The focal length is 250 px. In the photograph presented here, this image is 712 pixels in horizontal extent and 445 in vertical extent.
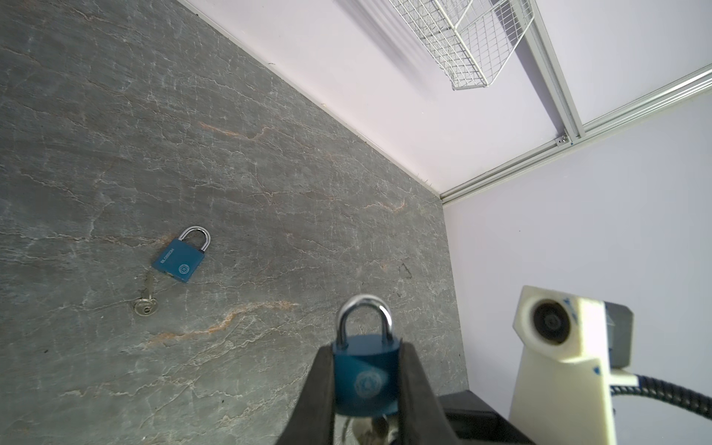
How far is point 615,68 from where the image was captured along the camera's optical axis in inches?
20.37

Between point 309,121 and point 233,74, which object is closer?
point 233,74

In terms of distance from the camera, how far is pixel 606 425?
108 millimetres

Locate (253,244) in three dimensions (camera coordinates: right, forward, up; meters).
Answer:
(-0.155, 0.362, -0.034)

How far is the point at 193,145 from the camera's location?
1.141ft

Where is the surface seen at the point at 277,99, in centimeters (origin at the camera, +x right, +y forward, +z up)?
(-16.1, 48.5, 21.7)

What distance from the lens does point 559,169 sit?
0.679m

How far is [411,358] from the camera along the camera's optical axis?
0.084 metres

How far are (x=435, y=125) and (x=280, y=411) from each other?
64.5 centimetres

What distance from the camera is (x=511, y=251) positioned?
691 millimetres

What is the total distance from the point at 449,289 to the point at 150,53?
0.769 m

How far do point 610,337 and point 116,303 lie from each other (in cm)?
38.5

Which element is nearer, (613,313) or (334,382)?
(334,382)

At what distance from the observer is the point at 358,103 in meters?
0.598

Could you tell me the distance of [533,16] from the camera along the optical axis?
1.357ft

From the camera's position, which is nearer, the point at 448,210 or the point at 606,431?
the point at 606,431

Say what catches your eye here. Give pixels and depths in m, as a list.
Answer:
- blue padlock (365, 377): 0.083 m

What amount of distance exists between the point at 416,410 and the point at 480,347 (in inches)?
27.91
